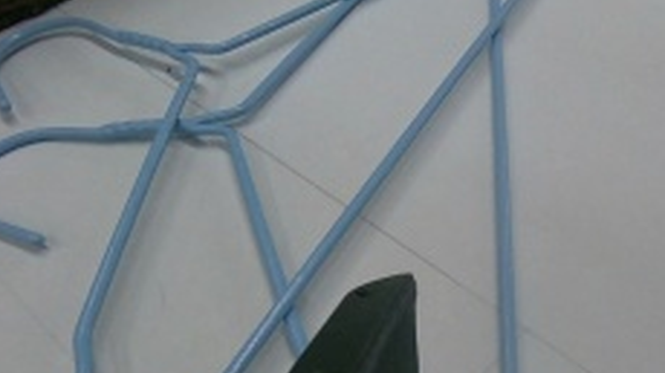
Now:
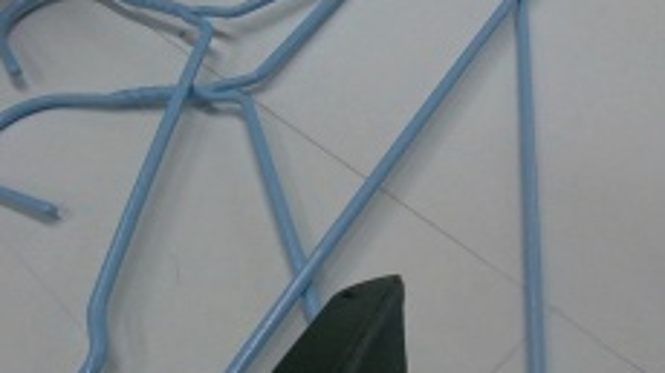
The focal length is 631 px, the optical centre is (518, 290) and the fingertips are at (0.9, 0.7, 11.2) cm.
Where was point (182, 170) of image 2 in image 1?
[168, 200]
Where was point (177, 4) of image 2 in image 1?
[165, 41]
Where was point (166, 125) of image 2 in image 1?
[152, 158]
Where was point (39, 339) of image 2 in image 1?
[25, 365]
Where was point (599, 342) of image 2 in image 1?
[572, 360]
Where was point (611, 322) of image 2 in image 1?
[583, 340]
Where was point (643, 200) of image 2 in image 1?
[615, 223]
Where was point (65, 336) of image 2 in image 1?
[51, 362]
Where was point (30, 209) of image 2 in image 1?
[17, 239]
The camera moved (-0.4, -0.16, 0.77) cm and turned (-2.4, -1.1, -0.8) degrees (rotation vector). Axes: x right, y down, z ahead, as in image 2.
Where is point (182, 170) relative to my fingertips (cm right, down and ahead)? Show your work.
Match in image 1: (168, 200)
Lens distortion: small
Corrected for the turn = (168, 200) rotated by (2.4, 1.1, 0.8) degrees = (183, 169)
Disparity in x = 183 − 182 = 1 px, too small to triangulate
Estimated depth ≈ 21.3 cm
Right of the camera = (x − centre x) × depth ÷ focal length = (182 − 518) × 21.3 ÷ 631 = -11.3 cm
Down from the camera = (y − centre y) × depth ÷ focal length = (170 − 290) × 21.3 ÷ 631 = -4.1 cm
Offset = (right, down, depth) − fingertips = (-11.3, -4.1, 21.3) − (0.9, 0.7, 11.2) = (-12.2, -4.8, 10.1) cm
Between the fingers? no
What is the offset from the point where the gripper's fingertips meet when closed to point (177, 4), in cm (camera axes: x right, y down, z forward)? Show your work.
Match in image 1: (165, 41)
Lens distortion: small
Corrected for the turn = (165, 41) rotated by (2.4, 1.1, 0.8) degrees = (178, 8)
Disparity in y = 8 − 4 = 4 px, too small to triangulate
Estimated depth ≈ 25.3 cm
Right of the camera ≈ -13.8 cm
Down from the camera ≈ -11.6 cm
Offset = (right, down, depth) − fingertips = (-13.8, -11.6, 25.3) − (0.9, 0.7, 11.2) = (-14.7, -12.3, 14.1) cm
Between the fingers? no
